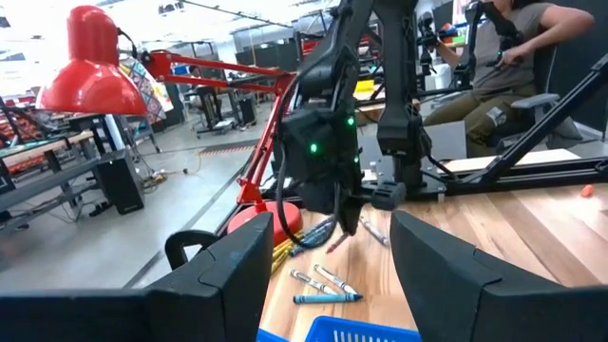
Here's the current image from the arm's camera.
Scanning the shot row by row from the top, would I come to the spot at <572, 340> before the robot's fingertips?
No.
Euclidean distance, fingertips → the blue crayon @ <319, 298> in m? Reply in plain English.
From the end effector fingertips to the blue crayon @ <319, 298> it is 0.329m.
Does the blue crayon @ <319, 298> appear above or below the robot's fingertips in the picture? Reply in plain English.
The blue crayon @ <319, 298> appears below the robot's fingertips in the picture.
